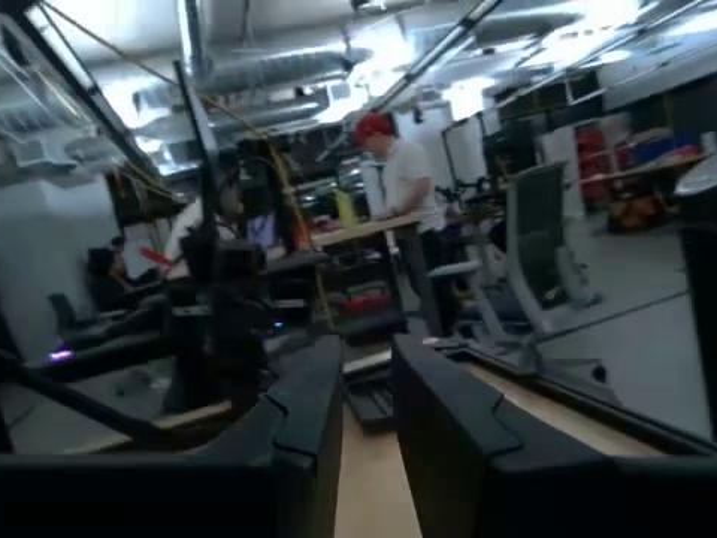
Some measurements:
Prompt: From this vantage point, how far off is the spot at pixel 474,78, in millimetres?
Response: 6085 mm

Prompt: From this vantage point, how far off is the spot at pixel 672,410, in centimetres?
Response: 206.7 cm

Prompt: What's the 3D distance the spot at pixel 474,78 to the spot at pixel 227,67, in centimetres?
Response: 311.9 cm

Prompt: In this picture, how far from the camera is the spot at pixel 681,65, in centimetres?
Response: 560.3 cm

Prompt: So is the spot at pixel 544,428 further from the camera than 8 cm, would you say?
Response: no

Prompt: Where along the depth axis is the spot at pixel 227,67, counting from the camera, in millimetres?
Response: 4492 mm

